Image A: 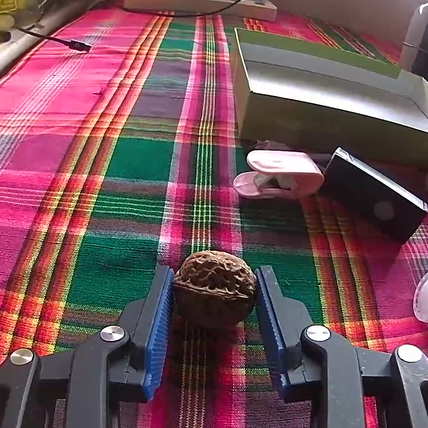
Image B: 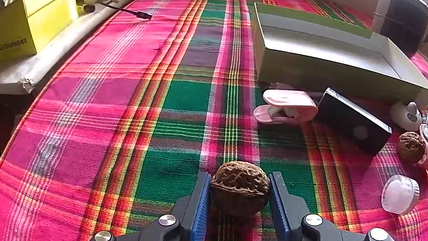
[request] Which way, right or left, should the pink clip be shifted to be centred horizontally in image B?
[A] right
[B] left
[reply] B
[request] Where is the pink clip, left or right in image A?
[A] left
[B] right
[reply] B
